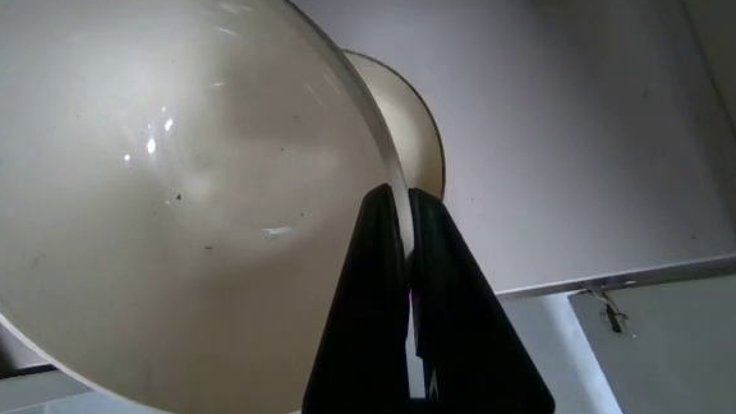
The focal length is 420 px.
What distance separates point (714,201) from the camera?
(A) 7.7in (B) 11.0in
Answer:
(A)
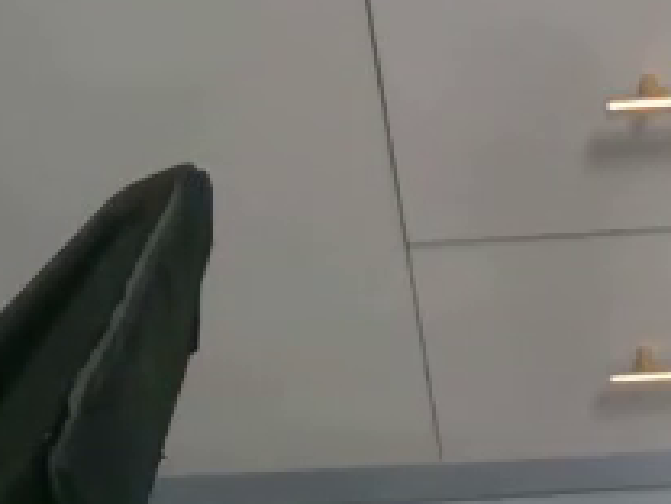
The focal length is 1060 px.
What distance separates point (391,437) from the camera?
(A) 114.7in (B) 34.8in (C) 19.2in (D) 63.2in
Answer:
(B)
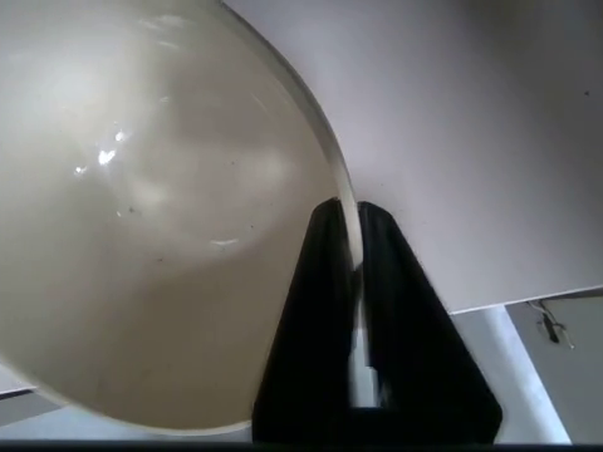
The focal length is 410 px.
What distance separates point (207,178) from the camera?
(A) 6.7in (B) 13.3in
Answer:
(A)
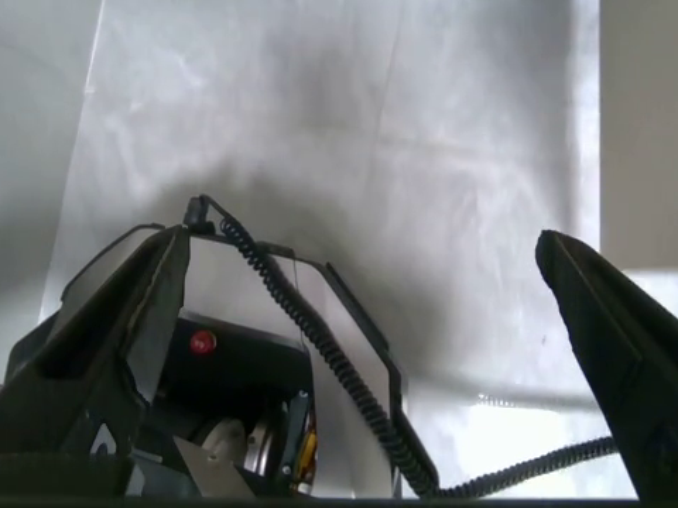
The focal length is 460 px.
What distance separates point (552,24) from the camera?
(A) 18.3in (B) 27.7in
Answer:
(B)
